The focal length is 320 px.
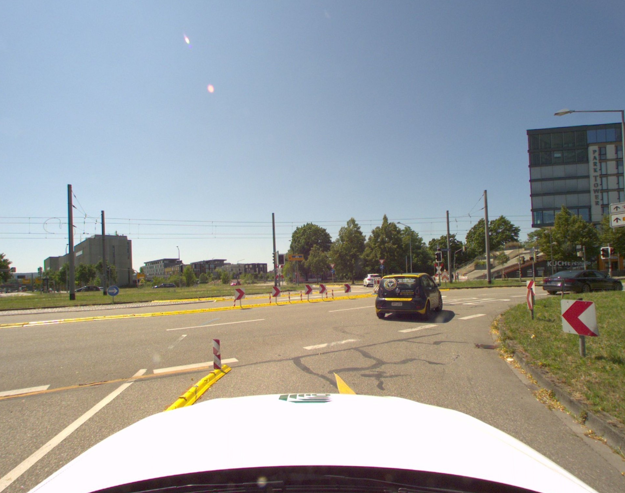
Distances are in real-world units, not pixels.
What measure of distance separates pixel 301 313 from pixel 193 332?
14.7 ft

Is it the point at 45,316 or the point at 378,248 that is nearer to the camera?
the point at 45,316

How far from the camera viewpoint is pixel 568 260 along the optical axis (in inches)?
2016

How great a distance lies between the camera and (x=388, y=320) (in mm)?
9910

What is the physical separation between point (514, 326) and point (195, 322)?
9.14 meters

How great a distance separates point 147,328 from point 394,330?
24.2 ft

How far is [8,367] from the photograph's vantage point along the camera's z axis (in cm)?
540

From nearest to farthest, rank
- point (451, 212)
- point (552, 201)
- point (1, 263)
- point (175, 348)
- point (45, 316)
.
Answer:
point (175, 348) → point (45, 316) → point (451, 212) → point (552, 201) → point (1, 263)

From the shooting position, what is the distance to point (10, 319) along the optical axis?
12.7 metres

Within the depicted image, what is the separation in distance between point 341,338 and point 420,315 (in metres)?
2.97

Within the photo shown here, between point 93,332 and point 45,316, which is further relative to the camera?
point 45,316

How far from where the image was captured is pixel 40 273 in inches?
2077

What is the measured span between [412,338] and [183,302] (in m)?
14.2

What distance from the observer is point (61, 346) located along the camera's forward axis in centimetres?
700

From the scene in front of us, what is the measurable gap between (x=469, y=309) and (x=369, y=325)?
5.62 metres

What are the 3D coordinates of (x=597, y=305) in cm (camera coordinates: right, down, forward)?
(990, 206, 1131)

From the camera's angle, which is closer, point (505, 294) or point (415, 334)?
point (415, 334)

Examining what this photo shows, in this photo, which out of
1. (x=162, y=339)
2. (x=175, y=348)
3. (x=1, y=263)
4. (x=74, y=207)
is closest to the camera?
(x=175, y=348)

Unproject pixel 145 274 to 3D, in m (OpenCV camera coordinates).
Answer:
(-42.26, 7.15, 77.64)

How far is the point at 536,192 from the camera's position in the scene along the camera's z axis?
214 ft

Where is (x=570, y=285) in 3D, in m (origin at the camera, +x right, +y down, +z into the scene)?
(13.88, 2.17, 17.53)

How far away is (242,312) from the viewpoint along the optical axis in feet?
41.1

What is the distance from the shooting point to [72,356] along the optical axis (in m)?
6.05
